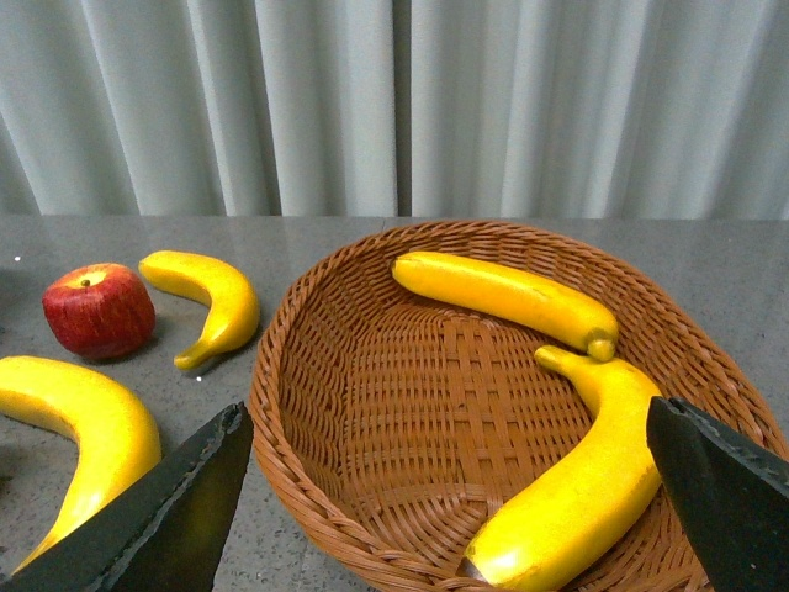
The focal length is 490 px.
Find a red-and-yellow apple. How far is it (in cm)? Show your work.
Pixel: (100, 315)
Edge pixels: (82, 268), (117, 356)
Span in the image = √((117 − 82)² + (356 − 268)²) = 95 px
Physical span ≈ 7.1 cm
Depth = focal length × physical span ÷ span in the image = 490 × 7.1 ÷ 95 = 36.6 cm
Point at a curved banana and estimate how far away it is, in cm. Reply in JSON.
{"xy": [64, 397], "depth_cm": 28.8}
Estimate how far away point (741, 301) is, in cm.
44.5
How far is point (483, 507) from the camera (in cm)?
25.1
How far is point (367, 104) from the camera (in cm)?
58.5
